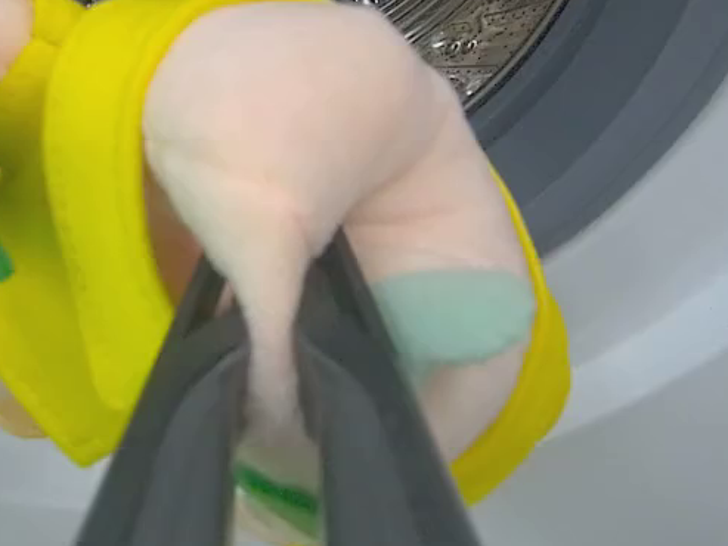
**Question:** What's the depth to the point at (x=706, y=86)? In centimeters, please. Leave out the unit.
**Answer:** 23.7

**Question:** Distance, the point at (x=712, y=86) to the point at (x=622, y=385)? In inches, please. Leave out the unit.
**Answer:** 5.4

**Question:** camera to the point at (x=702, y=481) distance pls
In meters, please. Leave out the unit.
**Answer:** 0.384

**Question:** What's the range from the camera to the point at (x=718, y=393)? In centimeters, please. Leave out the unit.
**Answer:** 32.8

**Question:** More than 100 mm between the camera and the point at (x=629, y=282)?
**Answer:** Yep.

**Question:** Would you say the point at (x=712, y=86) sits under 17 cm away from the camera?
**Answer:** Nope.

